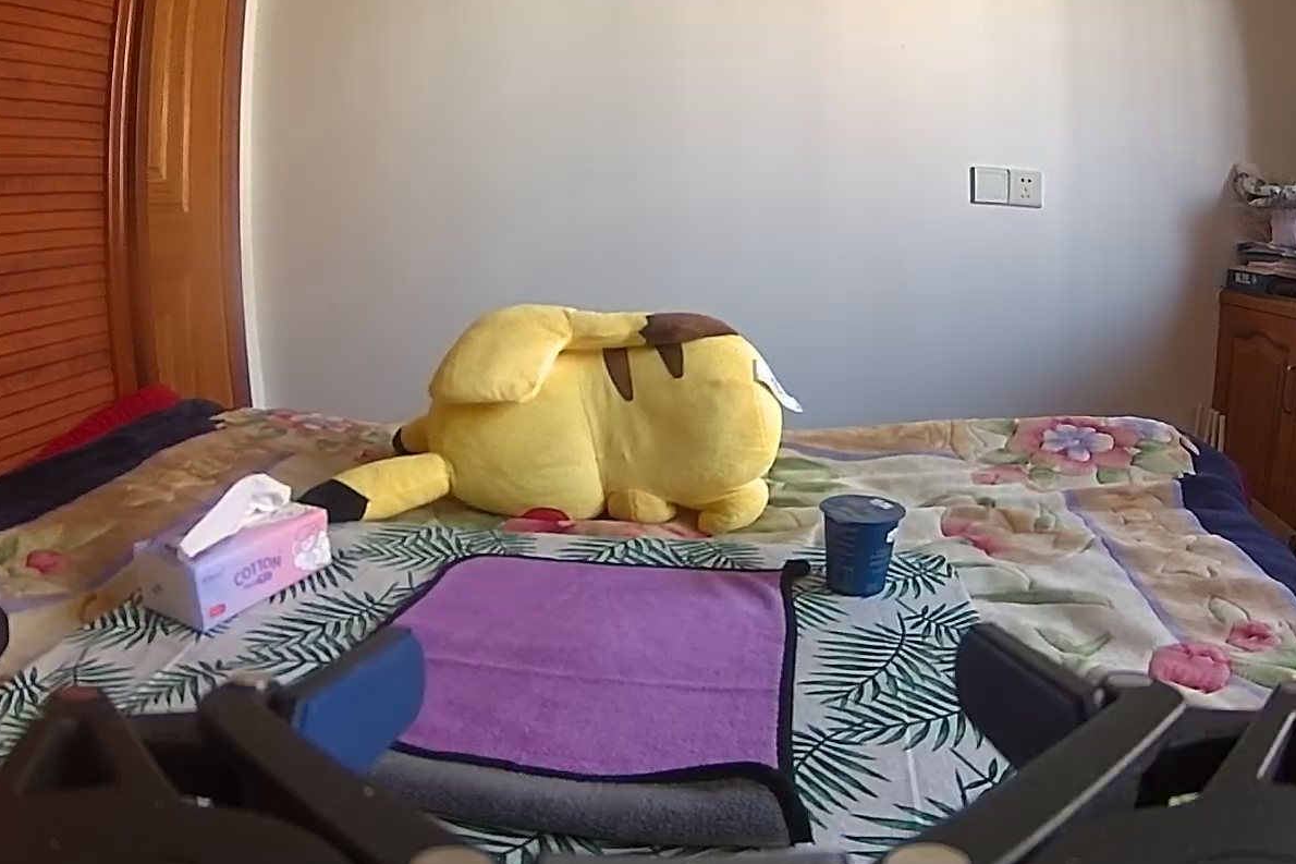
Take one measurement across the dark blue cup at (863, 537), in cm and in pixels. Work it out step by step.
Real span ≈ 8.0 cm
Endpoints: (863, 495), (863, 596)
Apparent span = 596 − 495 = 101 px
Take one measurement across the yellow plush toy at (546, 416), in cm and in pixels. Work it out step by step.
Real span ≈ 21.1 cm
Endpoints: (544, 507), (550, 308)
Apparent span = √((550 − 544)² + (507 − 308)²) = 199 px
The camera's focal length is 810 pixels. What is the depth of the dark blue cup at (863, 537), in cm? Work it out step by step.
Distance from the camera = focal length × real span ÷ apparent span = 810 × 8.0 ÷ 101 = 64.2 cm
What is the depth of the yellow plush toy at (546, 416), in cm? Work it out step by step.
Distance from the camera = focal length × real span ÷ apparent span = 810 × 21.1 ÷ 199 = 85.9 cm
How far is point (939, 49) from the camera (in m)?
1.59
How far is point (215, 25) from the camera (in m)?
1.60
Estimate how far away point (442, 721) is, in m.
0.42
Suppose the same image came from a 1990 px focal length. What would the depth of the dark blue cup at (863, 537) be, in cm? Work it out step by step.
Distance from the camera = focal length × real span ÷ apparent span = 1990 × 8.0 ÷ 101 = 157.6 cm
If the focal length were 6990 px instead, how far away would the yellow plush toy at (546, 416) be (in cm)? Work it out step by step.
Distance from the camera = focal length × real span ÷ apparent span = 6990 × 21.1 ÷ 199 = 741.2 cm
